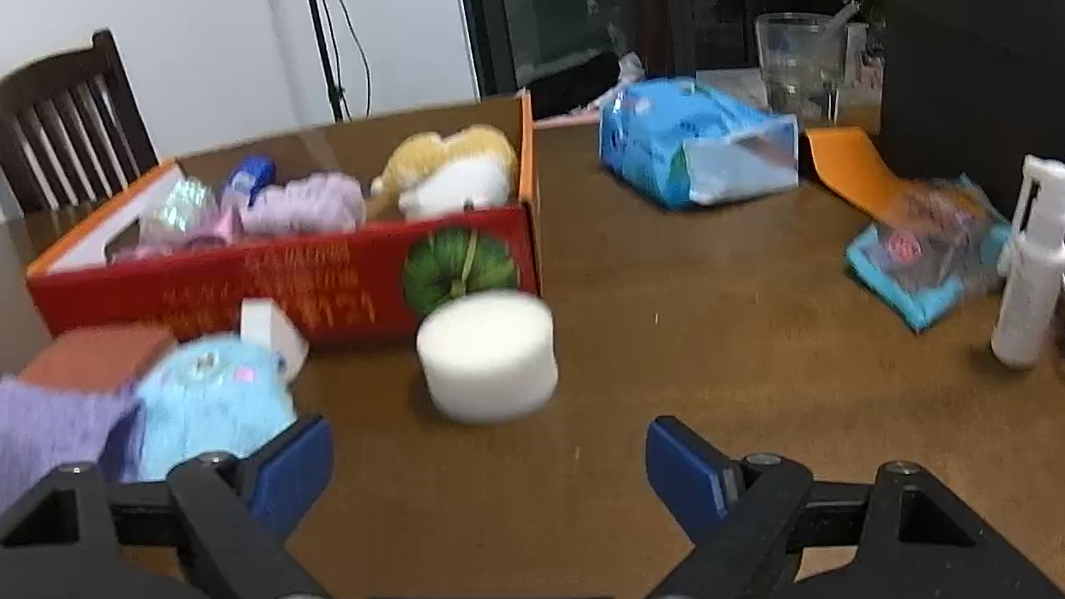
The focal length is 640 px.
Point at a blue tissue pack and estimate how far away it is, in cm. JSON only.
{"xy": [692, 146], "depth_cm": 39.2}
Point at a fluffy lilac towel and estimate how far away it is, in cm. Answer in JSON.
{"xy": [34, 428], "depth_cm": 23.2}
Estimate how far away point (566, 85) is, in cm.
162.5
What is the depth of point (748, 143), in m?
0.395
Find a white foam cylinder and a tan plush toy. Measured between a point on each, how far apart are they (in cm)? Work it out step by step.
White foam cylinder: pixel (487, 355), depth ~ 26.0 cm
Tan plush toy: pixel (420, 154), depth ~ 44.9 cm
Gap in the image plane ~ 12.9 cm
Depth gap = 44.9 - 26.0 = 18.9 cm
Straight-line distance = sqrt(gap in the image plane**2 + depth gap**2) = sqrt(12.9**2 + 18.9**2) = 22.9 cm
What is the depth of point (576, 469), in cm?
23.6
